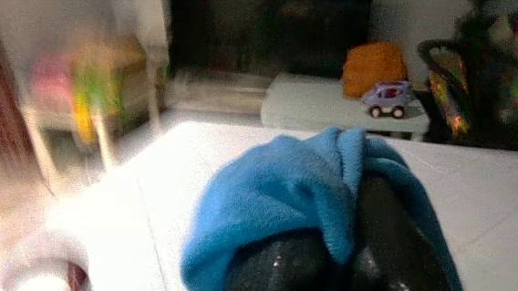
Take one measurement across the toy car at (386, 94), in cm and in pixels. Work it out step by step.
True span ~ 11.6 cm
Endpoints: (386, 82), (386, 112)
Apparent span = 112 - 82 = 30 px
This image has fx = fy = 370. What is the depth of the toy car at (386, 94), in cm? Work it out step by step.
Distance = focal length * true span / apparent span = 370 * 11.6 / 30 = 143.1 cm
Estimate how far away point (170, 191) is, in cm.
50.8
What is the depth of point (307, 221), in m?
0.066
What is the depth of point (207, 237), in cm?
6.8
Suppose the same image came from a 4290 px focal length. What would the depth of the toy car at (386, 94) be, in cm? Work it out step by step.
Distance = focal length * true span / apparent span = 4290 * 11.6 / 30 = 1658.8 cm
